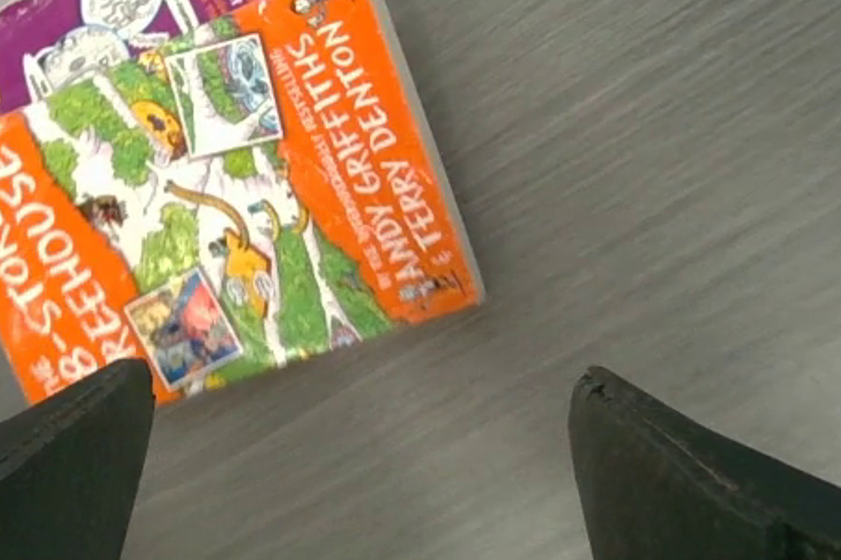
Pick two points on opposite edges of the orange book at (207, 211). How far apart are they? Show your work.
Actual size ~ 12.7 cm
Opposite edges: (139, 57), (276, 367)
Size in the image = sqrt((276 - 139)**2 + (367 - 57)**2) = 339 px
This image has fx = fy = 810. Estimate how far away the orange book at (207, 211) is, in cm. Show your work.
Depth = focal length * actual size / size in the image = 810 * 12.7 / 339 = 30.3 cm
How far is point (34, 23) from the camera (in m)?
0.364
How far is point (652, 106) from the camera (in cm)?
29.8
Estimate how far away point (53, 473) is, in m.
0.105
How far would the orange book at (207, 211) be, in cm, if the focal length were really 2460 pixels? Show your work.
Depth = focal length * actual size / size in the image = 2460 * 12.7 / 339 = 92.2 cm
